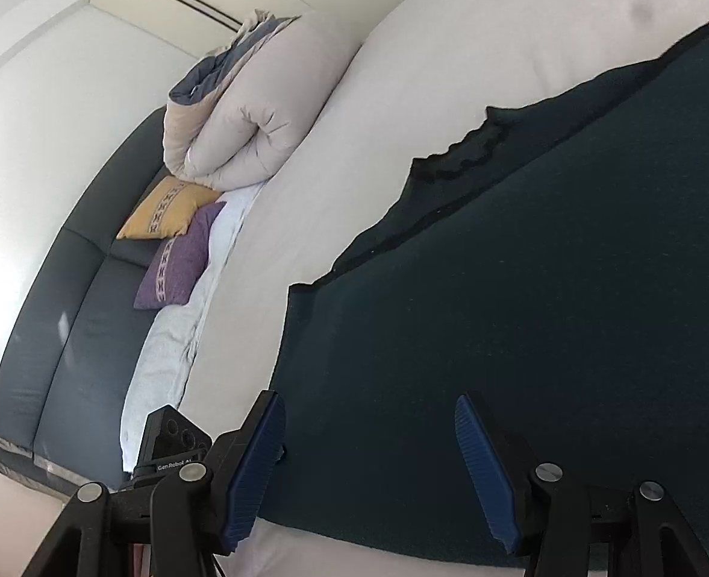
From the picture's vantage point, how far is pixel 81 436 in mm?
1351

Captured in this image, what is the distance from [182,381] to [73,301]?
970mm

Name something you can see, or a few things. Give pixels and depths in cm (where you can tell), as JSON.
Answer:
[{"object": "yellow cushion", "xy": [165, 211], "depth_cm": 155.4}, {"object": "purple cushion", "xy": [178, 265], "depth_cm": 141.3}, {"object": "rolled duvet", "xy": [253, 108], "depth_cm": 110.3}, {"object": "bed", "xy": [470, 66]}, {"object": "dark headboard", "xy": [72, 325], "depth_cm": 147.4}]

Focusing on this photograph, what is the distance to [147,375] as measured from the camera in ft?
3.953

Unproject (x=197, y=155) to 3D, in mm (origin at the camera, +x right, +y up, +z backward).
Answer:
(-649, 554, -1387)

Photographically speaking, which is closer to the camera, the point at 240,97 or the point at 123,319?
the point at 240,97

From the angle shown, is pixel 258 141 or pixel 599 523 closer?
pixel 599 523

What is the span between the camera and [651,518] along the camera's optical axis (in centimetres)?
6.1

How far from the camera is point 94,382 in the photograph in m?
1.448

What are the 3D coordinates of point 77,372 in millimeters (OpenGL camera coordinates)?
(-1355, -378, -1426)

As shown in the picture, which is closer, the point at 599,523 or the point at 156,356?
the point at 599,523

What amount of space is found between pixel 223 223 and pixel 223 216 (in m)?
0.050

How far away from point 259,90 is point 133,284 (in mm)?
1164

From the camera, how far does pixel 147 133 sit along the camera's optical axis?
1.895 m

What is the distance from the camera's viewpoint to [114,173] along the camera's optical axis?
1753mm

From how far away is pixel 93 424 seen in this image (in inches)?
54.77

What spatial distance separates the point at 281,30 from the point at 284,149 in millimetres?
564

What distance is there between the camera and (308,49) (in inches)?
46.92
